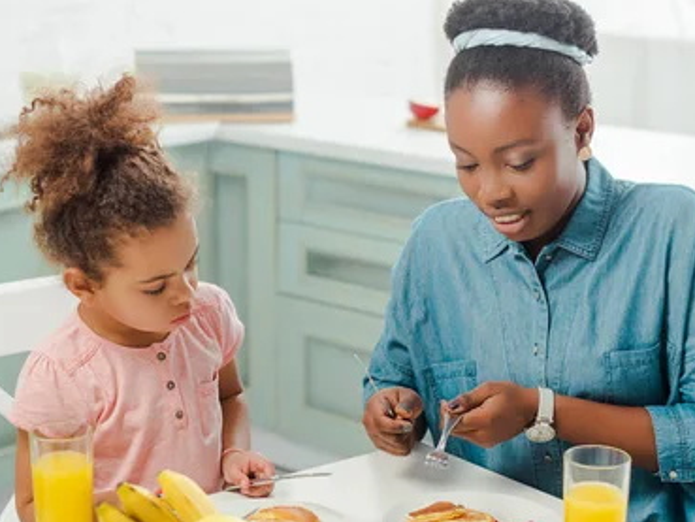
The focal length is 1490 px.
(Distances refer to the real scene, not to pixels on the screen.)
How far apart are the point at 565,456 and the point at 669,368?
0.36 m

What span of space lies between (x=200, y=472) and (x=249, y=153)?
159cm

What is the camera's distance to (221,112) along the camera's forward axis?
3.31 metres

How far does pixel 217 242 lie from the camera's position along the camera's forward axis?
3365mm

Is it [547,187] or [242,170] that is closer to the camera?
[547,187]

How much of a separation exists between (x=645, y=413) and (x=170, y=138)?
1.77 metres

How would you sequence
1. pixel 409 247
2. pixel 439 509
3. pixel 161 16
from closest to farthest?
pixel 439 509 < pixel 409 247 < pixel 161 16

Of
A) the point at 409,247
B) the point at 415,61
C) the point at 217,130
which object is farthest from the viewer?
the point at 415,61

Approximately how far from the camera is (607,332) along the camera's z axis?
5.46 ft

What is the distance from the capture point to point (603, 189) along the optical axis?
1693 mm

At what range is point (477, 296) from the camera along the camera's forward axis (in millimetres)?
1759

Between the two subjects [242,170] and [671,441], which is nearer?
[671,441]

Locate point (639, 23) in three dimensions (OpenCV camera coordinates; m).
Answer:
(0.79, -0.64, 4.04)

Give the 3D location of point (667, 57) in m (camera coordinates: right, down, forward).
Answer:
(0.85, -0.54, 3.98)

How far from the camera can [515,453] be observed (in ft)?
5.73

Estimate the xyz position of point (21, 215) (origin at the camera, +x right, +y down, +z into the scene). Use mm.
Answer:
(-651, -90, 2971)

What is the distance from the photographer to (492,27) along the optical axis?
1618mm

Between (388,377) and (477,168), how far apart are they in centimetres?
33

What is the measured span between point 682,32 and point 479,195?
2505 millimetres

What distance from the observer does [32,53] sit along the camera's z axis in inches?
144

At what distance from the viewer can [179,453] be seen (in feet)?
5.60

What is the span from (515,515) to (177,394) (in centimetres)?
45
